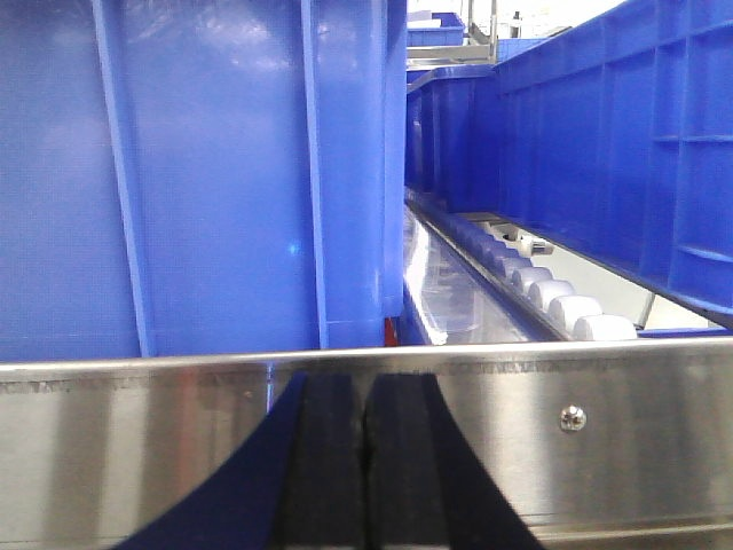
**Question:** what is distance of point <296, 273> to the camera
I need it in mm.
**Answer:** about 223 mm

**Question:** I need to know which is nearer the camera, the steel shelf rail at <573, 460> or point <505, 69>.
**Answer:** the steel shelf rail at <573, 460>

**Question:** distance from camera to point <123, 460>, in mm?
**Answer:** about 199 mm

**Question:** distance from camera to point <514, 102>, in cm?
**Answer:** about 55 cm

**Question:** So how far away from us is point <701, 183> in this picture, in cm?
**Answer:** about 31 cm

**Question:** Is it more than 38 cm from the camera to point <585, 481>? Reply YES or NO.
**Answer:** NO

